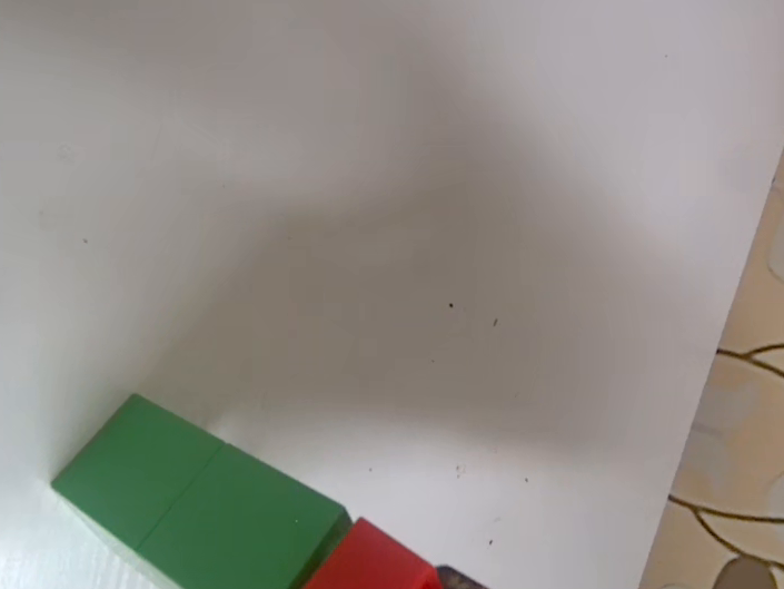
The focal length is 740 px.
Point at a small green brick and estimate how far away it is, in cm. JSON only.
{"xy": [149, 453], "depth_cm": 18.4}
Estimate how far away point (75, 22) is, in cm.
15.9
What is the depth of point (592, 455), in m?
0.473
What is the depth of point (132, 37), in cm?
17.0
